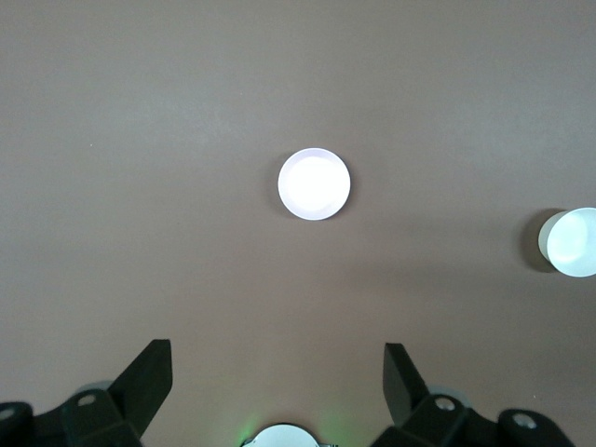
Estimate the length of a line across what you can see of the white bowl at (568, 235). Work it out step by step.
Physical size ≈ 10.8 cm
Edge pixels: (567, 211), (567, 274)
Size in pixels = 274 - 211 = 63 px
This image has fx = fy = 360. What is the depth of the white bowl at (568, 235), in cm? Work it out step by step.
Distance from the camera = focal length * physical size / size in pixels = 360 * 10.8 / 63 = 61.7 cm
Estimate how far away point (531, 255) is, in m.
0.651
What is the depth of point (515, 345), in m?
0.679
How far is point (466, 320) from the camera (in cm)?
67.5
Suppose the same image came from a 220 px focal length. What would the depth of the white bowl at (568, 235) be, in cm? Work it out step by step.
Distance from the camera = focal length * physical size / size in pixels = 220 * 10.8 / 63 = 37.7 cm
